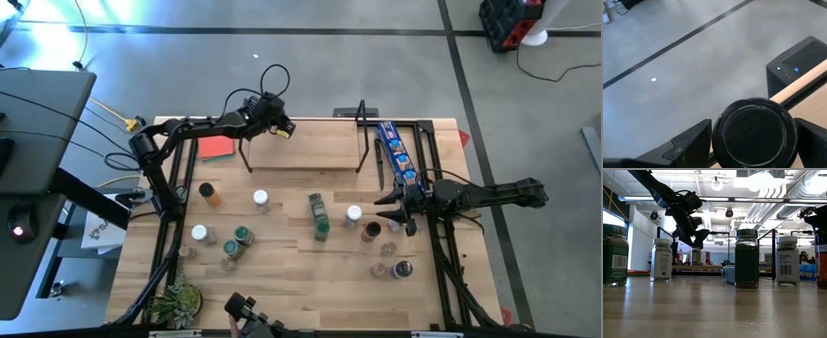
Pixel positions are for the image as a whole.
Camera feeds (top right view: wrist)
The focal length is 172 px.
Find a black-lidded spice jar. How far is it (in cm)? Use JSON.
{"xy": [755, 139], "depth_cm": 8.5}
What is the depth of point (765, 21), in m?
1.584
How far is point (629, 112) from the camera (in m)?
1.339
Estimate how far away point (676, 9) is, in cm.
200.7
